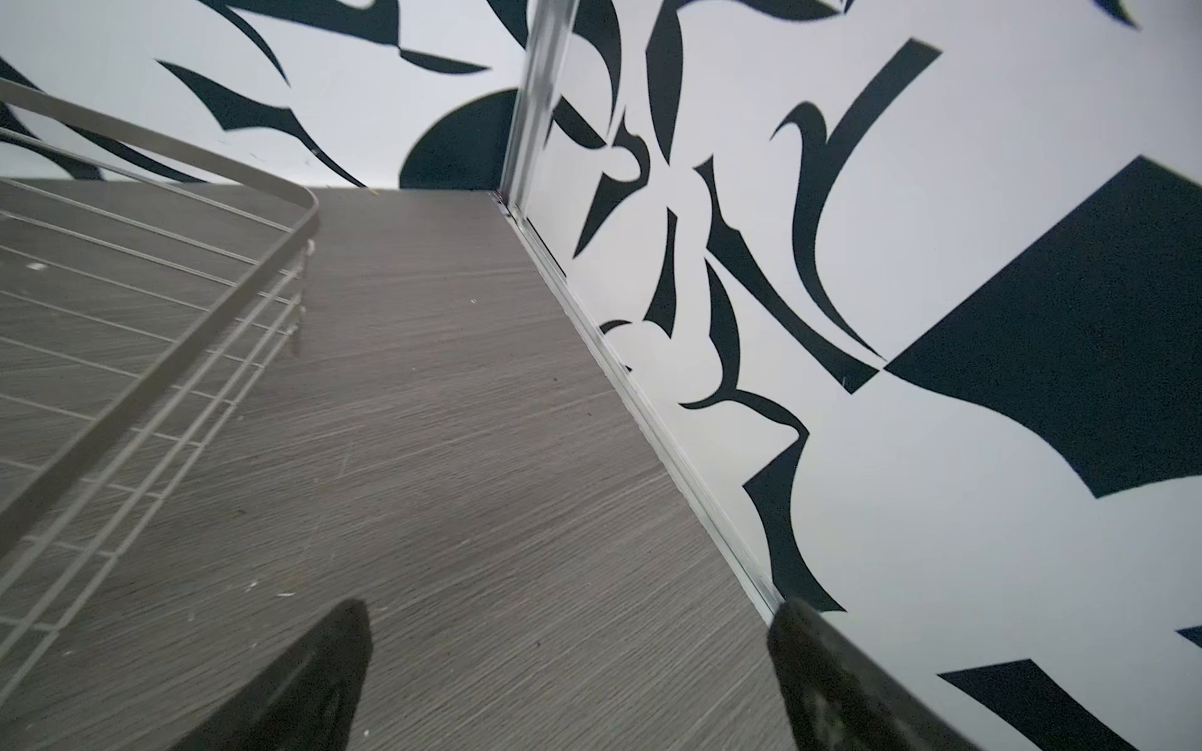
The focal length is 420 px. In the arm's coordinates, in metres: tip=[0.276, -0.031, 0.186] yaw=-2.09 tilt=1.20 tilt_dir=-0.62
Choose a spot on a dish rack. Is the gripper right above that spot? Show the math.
Dish rack: pixel (152, 280)
Spot straight below the gripper: (483, 712)
Gap right in the picture: about -0.288 m
Gap up in the picture: about 0.249 m
Picture right, in the arm's axes = (cos(yaw), sin(yaw)) = (cos(-2.09), sin(-2.09)) = (-0.496, -0.868)
Picture up, in the arm's axes = (-sin(yaw), cos(yaw)) = (0.868, -0.496)
Move = gap right * picture right + gap up * picture up = -0.288 * (-0.496, -0.868) + 0.249 * (0.868, -0.496) = (0.359, 0.126) m
Goal = tip + move = (0.276, -0.031) + (0.359, 0.126) = (0.635, 0.095) m
Distance to move = sqrt(0.359^2 + 0.126^2) = 0.380 m
Lined up (within 0.02 m)? 0.380 >= 0.02, so no
